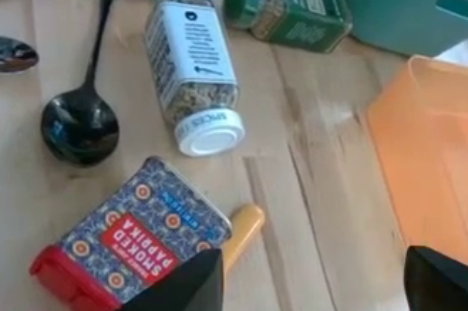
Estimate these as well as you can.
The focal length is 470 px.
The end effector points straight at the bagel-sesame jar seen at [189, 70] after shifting 69 mm left and 26 mm up.
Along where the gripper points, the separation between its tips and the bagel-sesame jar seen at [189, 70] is 211 mm.
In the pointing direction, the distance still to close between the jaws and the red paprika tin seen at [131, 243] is 116 mm.
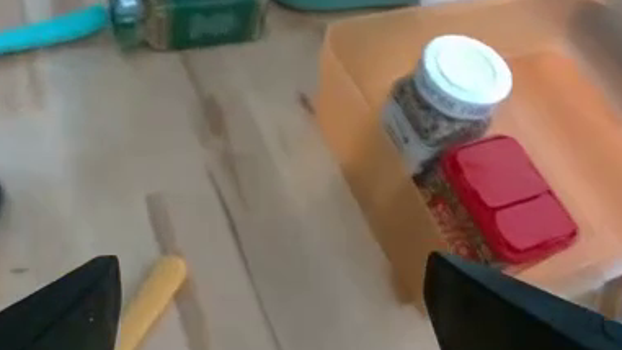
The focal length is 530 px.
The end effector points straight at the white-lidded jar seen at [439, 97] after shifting 86 mm right and 9 mm up.
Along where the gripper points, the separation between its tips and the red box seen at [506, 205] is 137 mm.
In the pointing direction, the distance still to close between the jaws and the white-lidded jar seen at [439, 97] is 157 mm.
